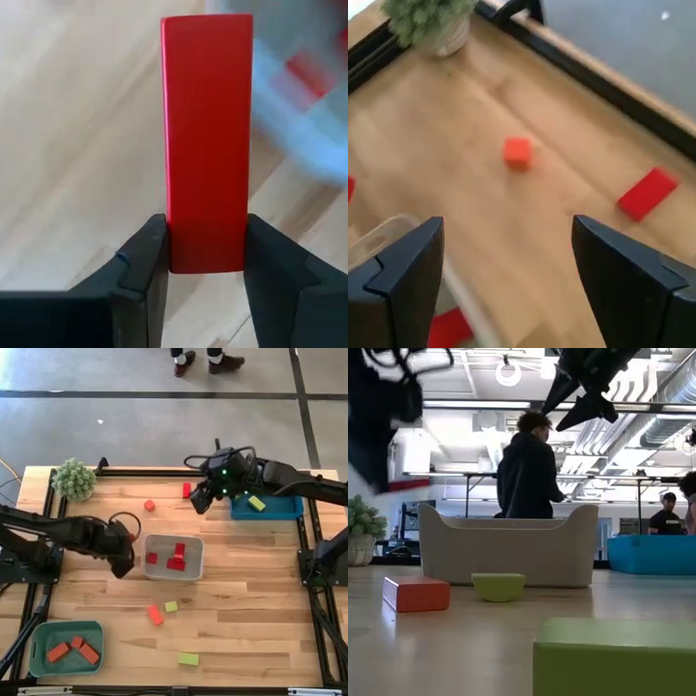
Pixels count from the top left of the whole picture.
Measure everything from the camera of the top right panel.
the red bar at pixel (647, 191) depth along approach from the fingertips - 0.21 metres
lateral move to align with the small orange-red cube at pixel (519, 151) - 0.03 metres right
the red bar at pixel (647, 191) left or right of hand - right
